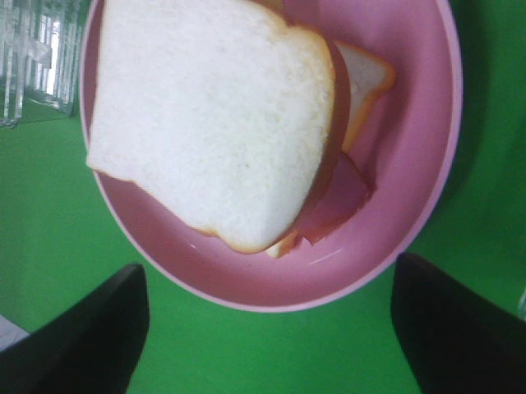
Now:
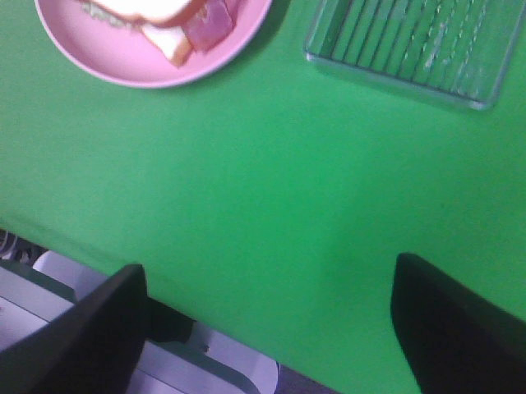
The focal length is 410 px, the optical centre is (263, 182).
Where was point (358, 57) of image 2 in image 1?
out of view
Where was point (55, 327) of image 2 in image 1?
on the gripper
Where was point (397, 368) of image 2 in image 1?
out of view
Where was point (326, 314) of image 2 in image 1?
out of view
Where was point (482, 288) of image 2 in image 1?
out of view
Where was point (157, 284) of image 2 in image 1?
out of view
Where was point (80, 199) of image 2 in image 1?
out of view
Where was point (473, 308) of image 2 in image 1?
on the gripper
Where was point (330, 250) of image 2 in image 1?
out of view
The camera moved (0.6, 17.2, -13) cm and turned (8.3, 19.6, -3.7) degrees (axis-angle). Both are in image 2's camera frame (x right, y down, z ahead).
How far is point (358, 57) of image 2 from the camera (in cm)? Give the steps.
Same point in image 1: out of view, so can't triangulate
Depth ≈ 33.3 cm
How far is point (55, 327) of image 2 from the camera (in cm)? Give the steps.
Same point in image 1: it moves with the camera, so can't triangulate
Depth ≈ 8.3 cm
